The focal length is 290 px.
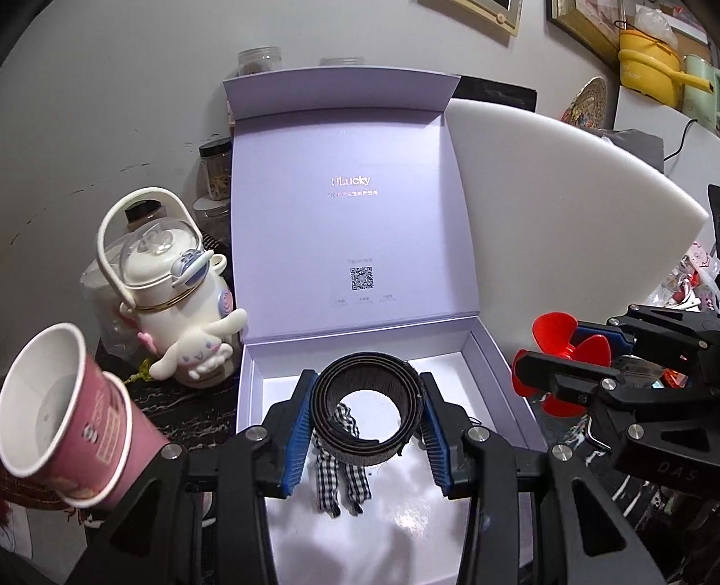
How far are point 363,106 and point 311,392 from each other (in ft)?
0.91

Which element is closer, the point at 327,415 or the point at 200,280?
the point at 327,415

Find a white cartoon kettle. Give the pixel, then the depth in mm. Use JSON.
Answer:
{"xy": [176, 305], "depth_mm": 192}

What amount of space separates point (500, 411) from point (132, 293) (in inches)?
12.81

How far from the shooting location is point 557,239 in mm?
209

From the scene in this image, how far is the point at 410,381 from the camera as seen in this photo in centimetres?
10.5

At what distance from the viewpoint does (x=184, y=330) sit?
0.20 m

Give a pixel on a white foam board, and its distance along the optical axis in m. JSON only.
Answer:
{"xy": [554, 210], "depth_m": 0.200}

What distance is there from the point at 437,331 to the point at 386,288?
0.07 meters

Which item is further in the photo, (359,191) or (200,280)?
(359,191)

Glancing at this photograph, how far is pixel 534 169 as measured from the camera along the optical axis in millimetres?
197

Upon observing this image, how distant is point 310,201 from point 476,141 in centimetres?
17.2

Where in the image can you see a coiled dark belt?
(365, 395)

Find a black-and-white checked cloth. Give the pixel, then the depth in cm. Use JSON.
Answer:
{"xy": [329, 480], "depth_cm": 18.1}

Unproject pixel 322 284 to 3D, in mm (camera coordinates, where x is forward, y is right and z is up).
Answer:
(246, -32, 7)

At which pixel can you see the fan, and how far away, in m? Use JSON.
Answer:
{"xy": [566, 347], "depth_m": 0.122}

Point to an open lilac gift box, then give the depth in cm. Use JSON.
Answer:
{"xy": [499, 362], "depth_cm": 23.0}

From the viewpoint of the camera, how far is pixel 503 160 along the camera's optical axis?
0.22 m

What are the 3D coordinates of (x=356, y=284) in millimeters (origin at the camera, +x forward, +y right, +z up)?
(250, -3, 7)

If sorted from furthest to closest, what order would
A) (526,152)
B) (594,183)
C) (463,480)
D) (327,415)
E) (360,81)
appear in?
(360,81), (526,152), (594,183), (327,415), (463,480)

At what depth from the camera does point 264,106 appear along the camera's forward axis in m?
0.23

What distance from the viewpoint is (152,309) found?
18.4 cm

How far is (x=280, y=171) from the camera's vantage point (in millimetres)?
245
